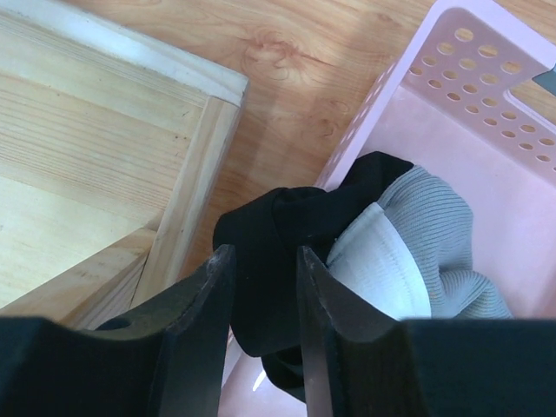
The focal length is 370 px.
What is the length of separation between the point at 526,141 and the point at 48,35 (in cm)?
29.2

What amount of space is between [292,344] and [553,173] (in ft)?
0.685

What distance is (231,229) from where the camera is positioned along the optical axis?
165 mm

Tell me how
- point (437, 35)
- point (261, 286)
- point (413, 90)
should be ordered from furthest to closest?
point (413, 90) → point (437, 35) → point (261, 286)

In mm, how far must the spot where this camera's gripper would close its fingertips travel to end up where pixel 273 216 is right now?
17

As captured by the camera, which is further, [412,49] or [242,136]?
[242,136]

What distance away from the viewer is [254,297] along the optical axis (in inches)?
6.18

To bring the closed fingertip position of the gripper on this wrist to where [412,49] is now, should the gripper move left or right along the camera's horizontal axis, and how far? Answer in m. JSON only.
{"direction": "right", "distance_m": 0.064}

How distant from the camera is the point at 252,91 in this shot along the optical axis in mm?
236

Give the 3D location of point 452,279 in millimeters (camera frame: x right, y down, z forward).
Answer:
(94, 38, 200)

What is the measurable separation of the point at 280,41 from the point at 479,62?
117mm

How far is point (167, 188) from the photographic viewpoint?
0.742 feet

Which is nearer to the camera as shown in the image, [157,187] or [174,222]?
[174,222]

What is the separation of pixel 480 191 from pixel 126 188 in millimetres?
233

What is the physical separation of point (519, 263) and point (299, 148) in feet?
0.576

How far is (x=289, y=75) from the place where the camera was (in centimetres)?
23.8

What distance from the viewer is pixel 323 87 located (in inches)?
9.48

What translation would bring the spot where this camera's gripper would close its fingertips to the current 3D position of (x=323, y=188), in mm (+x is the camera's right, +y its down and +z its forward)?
(25, -28, 20)

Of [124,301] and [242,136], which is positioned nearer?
[124,301]

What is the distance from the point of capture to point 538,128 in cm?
21.0

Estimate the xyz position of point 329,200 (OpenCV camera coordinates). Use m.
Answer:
(0.023, -0.004, 0.162)

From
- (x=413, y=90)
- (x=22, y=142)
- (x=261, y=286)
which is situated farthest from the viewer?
(x=413, y=90)

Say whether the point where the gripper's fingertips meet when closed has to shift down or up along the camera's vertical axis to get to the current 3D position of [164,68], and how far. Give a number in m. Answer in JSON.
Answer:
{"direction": "up", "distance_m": 0.086}

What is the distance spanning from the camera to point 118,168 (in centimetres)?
22.3

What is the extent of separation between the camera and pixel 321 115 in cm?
24.1

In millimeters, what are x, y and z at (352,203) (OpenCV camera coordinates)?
(33, -2, 168)

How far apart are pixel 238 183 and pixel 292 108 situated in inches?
2.34
